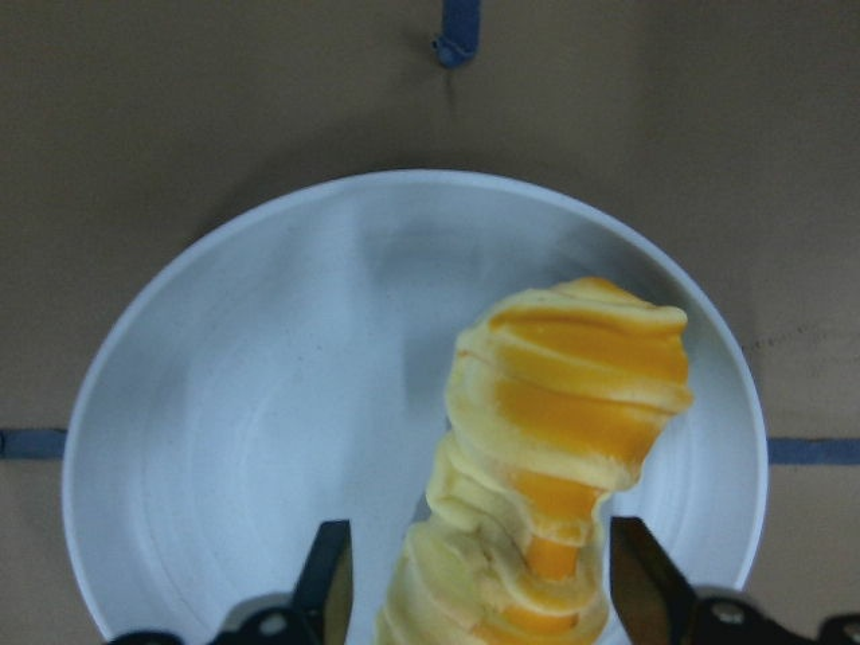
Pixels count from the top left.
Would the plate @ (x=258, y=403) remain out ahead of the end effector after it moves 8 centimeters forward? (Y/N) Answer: N
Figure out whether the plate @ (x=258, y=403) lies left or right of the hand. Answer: I'd say left.
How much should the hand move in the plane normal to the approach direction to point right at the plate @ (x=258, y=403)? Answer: It's 6.5 centimeters left and 2.9 centimeters up.
